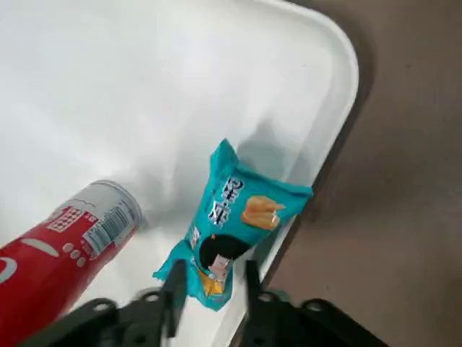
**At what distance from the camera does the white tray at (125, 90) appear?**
0.176 meters

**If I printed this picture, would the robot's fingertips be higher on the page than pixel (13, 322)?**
yes

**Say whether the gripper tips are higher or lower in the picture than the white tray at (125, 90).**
lower

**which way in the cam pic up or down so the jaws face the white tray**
up

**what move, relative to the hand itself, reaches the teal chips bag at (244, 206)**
0.015 meters right; 0.040 meters up; 0.008 meters back

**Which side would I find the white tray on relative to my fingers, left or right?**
left

